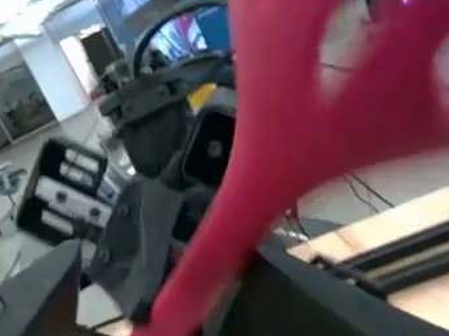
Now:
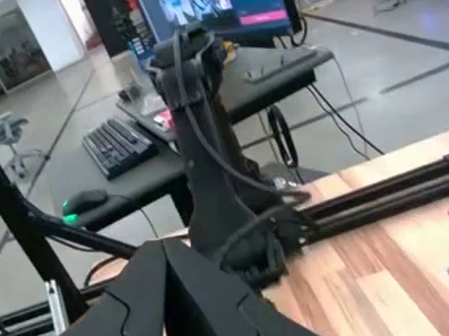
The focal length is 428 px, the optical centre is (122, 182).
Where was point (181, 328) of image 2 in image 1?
on the gripper
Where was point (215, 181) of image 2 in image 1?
moved
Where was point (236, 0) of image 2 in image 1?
[210, 39]
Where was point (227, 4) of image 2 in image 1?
[202, 44]
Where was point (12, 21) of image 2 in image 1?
[19, 75]
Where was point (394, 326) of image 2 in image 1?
out of view
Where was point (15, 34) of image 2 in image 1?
[22, 87]
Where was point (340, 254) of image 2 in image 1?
out of view
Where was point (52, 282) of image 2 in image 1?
out of view
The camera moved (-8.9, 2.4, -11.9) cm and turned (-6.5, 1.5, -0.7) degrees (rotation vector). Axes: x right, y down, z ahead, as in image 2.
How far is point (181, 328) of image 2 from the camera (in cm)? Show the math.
Same point in image 1: it moves with the camera, so can't triangulate
Depth ≈ 8.3 cm
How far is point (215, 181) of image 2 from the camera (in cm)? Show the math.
Same point in image 1: it moved, so can't triangulate
Depth ≈ 40.9 cm
